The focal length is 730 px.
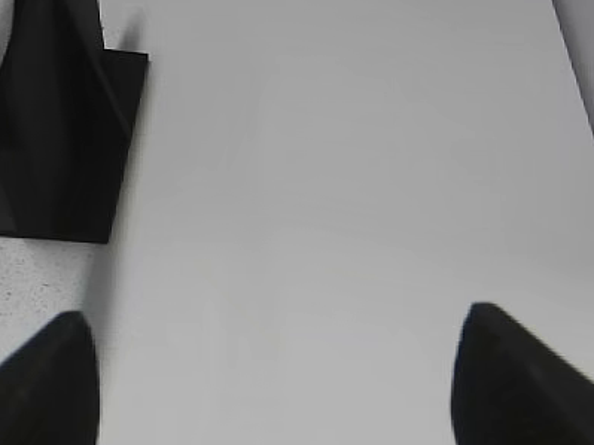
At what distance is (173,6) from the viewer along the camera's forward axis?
0.54 meters

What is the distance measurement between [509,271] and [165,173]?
212 millimetres

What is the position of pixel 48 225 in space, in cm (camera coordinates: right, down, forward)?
(-13.7, 0.2, 40.1)

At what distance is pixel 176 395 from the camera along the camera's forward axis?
362 millimetres

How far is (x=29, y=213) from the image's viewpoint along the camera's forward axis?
1.271ft

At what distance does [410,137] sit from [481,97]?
0.07 metres

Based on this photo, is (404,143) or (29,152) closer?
(29,152)

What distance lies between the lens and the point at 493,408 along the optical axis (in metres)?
0.10

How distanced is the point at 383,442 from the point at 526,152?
227 millimetres

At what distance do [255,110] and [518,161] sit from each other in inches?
6.93

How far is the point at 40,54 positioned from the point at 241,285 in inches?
6.18

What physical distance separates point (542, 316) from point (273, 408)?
0.16 m

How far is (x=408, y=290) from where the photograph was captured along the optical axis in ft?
1.35

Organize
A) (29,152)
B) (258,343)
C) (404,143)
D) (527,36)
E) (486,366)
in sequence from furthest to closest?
1. (527,36)
2. (404,143)
3. (258,343)
4. (29,152)
5. (486,366)

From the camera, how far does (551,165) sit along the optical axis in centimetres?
48.1

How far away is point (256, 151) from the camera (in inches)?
18.21

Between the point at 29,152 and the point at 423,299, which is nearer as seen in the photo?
the point at 29,152

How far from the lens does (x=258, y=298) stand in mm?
399

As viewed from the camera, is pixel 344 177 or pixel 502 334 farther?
pixel 344 177

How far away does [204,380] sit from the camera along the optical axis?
0.37 m

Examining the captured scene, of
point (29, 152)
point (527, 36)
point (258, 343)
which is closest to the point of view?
point (29, 152)

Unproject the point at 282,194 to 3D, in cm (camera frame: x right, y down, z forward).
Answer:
(-0.9, -1.7, 44.3)

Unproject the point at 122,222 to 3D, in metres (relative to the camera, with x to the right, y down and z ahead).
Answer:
(-0.100, 0.000, 0.419)
